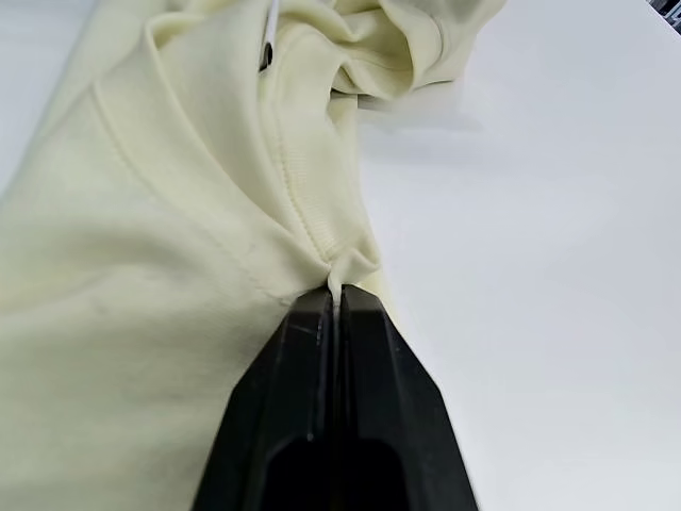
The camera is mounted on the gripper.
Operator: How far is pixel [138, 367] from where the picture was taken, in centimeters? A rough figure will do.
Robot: 8 cm
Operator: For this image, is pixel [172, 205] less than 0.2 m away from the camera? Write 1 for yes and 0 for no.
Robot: 1
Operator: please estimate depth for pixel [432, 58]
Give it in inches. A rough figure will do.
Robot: 6 in
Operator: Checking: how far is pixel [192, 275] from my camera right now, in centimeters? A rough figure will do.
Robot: 9 cm
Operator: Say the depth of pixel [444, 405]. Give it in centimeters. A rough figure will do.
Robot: 6 cm
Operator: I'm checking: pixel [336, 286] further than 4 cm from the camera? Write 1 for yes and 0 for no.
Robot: 1
